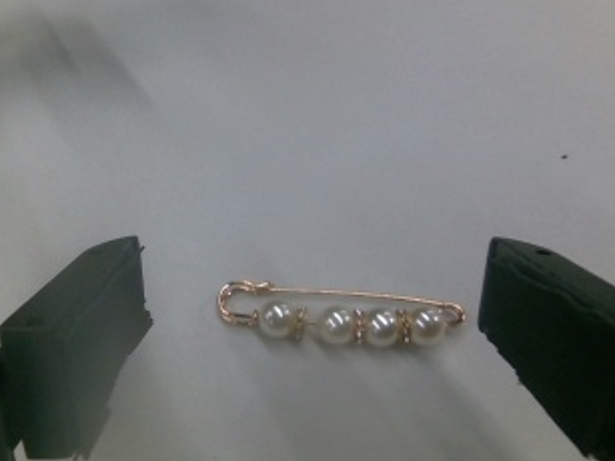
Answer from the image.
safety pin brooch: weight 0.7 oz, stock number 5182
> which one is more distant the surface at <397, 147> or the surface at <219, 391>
surface at <397, 147>
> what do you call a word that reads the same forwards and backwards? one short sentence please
it's called a palindrome.
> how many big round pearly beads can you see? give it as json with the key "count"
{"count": 4}
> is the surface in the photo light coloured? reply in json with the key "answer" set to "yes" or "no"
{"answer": "yes"}
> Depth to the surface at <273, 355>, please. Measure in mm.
131
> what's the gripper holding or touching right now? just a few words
nothing, it's open
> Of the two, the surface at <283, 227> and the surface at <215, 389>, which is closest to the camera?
surface at <215, 389>
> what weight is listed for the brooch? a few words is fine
0.7 oz
